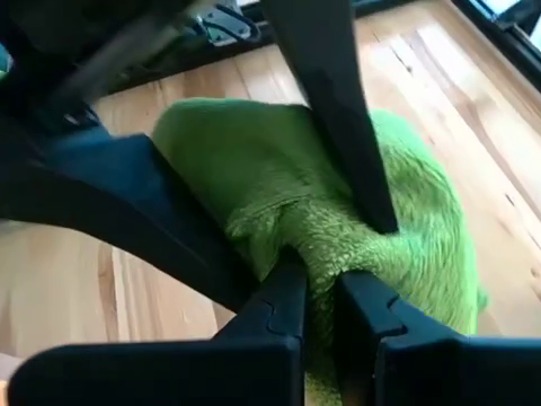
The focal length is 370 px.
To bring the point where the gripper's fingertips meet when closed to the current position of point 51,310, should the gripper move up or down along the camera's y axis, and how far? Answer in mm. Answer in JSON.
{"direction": "down", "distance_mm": 87}

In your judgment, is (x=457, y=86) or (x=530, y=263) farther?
(x=457, y=86)

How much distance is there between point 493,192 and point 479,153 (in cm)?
4.8

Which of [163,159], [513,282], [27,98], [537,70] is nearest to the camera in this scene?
[27,98]

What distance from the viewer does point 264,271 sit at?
4.06 inches

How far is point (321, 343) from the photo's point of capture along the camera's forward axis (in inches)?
3.48

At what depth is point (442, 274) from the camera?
101 millimetres

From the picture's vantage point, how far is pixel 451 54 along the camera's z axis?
460 millimetres

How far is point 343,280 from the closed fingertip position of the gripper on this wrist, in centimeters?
2.6

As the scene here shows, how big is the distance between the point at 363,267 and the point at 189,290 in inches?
11.36

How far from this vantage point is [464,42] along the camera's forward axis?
1.533 feet

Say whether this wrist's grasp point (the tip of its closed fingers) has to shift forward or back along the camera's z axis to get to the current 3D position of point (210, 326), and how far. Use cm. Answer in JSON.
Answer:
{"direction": "forward", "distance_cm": 22.3}

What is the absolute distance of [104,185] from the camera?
3.60 inches

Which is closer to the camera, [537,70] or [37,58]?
[37,58]

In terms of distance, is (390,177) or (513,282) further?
(513,282)

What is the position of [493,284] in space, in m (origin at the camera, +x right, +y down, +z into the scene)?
(0.195, 0.072, 0.311)

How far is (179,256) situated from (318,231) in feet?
0.125

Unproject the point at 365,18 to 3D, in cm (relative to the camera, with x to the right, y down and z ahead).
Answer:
(13.8, -26.6, 52.2)

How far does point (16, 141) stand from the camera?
87mm

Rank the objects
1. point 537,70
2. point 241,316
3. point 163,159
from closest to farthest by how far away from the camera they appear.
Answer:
point 241,316 → point 163,159 → point 537,70

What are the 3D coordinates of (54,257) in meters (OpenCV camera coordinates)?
(-0.228, 0.058, 0.395)

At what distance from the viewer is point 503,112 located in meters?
0.401

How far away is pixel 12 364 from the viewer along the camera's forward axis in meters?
0.342

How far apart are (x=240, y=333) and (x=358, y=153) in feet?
0.176

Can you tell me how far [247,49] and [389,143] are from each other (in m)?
0.464

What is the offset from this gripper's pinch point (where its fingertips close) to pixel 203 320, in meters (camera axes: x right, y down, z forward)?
(-0.076, 0.089, 0.227)

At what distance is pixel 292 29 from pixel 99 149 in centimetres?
6.0
